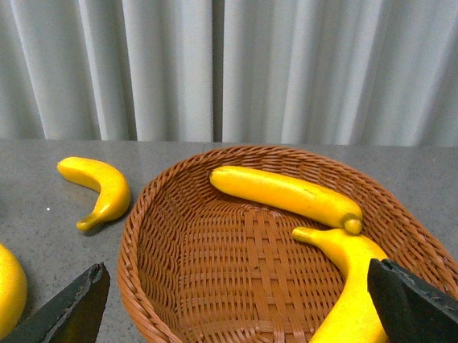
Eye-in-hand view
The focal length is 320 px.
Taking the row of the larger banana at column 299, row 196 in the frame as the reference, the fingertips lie below it.
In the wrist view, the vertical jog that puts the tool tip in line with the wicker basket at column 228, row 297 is 6 in down.
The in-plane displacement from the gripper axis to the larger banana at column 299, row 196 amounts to 4 in right and 4 in down.
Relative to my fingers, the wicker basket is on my right.
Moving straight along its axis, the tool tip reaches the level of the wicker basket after 5 in.
